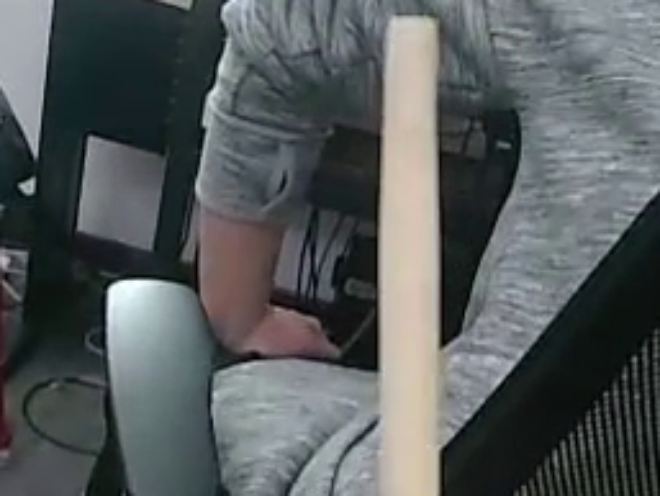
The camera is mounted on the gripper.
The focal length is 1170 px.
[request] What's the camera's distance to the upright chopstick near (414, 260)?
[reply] Approximately 0.143 m.
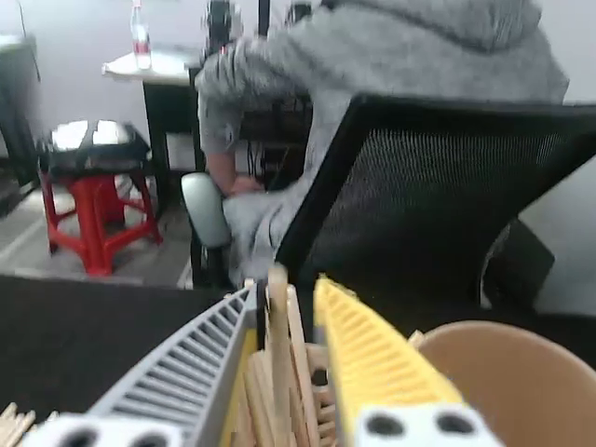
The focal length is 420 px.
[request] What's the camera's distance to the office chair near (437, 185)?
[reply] Approximately 0.491 m.
